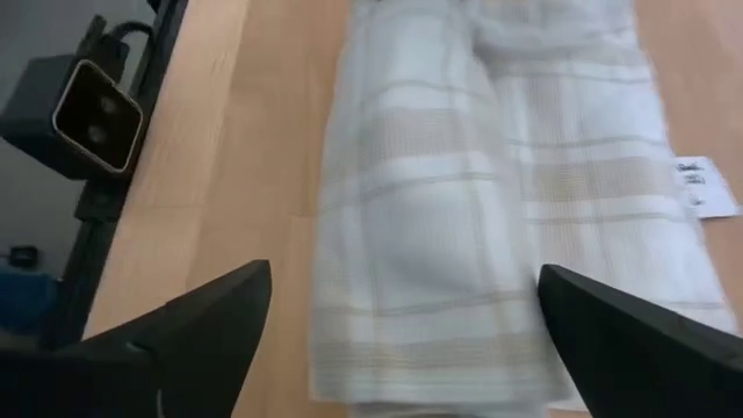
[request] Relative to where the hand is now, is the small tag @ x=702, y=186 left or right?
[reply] Right.
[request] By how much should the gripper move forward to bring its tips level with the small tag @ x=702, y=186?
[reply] 84 millimeters.
